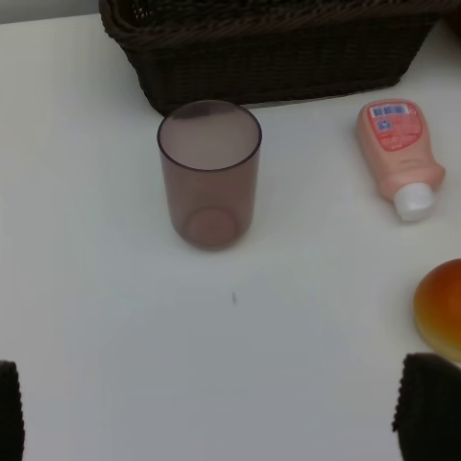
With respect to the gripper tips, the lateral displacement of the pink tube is 16 centimetres to the right.
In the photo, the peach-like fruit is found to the right of the gripper.
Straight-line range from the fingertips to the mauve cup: 24 centimetres.
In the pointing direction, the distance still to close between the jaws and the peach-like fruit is 20 centimetres.
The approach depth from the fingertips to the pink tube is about 33 centimetres.
